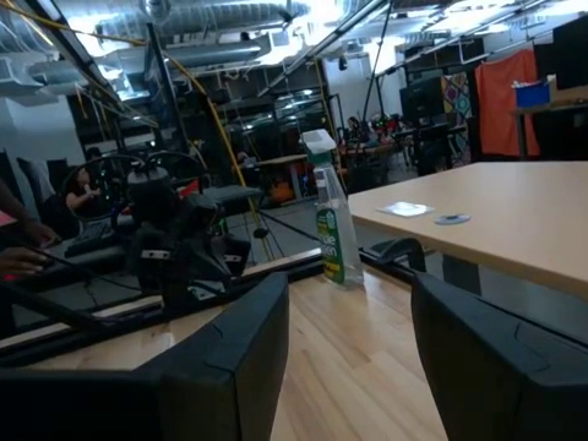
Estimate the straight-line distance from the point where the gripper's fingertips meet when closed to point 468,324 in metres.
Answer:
0.04

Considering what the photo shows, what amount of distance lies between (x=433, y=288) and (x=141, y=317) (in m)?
0.70

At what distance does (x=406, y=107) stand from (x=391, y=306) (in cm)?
381.8

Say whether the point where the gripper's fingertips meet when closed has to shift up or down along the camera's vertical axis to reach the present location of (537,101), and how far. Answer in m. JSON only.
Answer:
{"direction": "up", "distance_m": 0.864}

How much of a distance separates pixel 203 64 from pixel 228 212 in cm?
398.1

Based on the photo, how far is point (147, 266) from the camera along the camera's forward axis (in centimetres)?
54.1

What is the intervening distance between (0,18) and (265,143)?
9.168 feet

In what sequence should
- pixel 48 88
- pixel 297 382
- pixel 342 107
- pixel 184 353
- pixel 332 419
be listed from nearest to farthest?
pixel 184 353 → pixel 332 419 → pixel 297 382 → pixel 48 88 → pixel 342 107

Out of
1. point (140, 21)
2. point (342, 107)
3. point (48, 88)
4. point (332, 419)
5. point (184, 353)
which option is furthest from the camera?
point (342, 107)

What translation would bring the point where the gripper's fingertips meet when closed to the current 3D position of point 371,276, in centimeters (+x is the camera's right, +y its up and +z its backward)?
(12.9, -8.3, -62.0)

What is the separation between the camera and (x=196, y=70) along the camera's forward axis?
4755 mm

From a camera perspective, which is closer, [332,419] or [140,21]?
[332,419]

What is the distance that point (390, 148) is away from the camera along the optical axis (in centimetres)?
408.5

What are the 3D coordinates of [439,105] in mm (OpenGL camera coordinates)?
(1410, 1109, -3807)

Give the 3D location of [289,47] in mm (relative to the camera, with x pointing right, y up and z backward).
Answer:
(-48, 2192, -5051)

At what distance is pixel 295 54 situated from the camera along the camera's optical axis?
16.719ft

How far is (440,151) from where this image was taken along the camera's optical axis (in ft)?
12.24

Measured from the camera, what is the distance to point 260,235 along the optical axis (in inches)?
62.41

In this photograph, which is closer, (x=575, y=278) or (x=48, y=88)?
(x=575, y=278)

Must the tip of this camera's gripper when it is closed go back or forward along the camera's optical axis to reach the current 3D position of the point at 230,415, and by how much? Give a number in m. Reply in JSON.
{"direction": "back", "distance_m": 0.047}

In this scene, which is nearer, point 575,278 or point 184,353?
point 184,353

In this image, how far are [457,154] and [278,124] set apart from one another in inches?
92.64

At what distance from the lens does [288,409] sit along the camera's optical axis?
41.1 cm

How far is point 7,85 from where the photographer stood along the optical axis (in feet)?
13.74

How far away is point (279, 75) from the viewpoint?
518.6 cm

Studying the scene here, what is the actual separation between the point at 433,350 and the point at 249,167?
15.515 ft

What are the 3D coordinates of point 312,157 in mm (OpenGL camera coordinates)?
(33, 105, -666)
